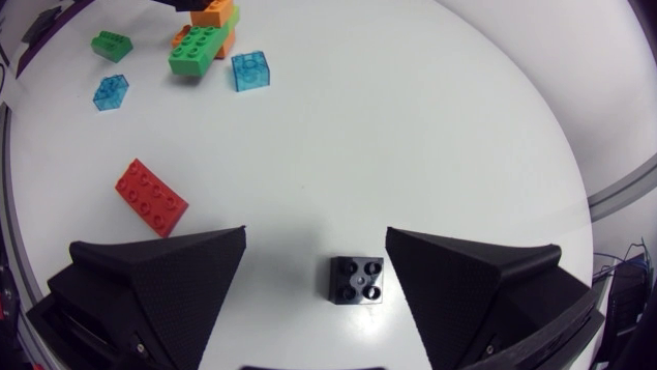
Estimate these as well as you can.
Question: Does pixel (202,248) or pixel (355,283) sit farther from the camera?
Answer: pixel (355,283)

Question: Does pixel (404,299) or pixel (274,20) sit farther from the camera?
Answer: pixel (274,20)

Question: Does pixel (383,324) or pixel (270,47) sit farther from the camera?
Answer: pixel (270,47)

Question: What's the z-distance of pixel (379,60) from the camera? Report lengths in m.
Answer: 0.25

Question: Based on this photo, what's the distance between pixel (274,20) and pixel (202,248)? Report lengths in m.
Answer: 0.29

